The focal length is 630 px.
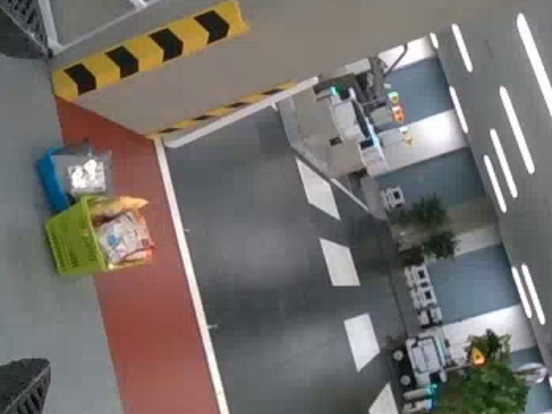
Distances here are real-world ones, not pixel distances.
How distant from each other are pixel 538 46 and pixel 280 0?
4.637m

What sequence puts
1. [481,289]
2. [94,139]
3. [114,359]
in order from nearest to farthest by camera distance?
[114,359], [94,139], [481,289]

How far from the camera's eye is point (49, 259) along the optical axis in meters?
2.078

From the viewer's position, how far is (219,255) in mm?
3637

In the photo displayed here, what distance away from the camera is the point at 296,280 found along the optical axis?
520.1 centimetres

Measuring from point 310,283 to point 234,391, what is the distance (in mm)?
2536

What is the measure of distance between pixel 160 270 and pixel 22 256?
0.933 metres

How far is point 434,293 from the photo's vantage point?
11087mm

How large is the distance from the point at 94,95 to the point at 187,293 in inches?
41.59

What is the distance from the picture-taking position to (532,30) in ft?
19.888

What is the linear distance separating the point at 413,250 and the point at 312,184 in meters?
4.400

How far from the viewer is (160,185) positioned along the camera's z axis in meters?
3.164

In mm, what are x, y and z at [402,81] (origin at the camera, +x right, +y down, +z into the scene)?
(2278, -2270, 11160)

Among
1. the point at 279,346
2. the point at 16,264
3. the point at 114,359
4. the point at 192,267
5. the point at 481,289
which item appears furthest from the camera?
the point at 481,289

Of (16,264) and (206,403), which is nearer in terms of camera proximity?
(16,264)

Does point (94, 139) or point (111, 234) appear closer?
point (111, 234)

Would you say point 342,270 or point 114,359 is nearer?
point 114,359

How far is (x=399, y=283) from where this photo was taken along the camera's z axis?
11557 millimetres

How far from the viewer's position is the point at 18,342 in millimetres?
1813

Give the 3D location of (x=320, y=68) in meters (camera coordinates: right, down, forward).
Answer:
(0.206, -0.643, 2.886)

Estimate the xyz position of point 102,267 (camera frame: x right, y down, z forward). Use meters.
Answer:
(-0.559, 0.197, 2.022)

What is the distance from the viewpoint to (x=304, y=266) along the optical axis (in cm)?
562.6

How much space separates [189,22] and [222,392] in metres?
1.771
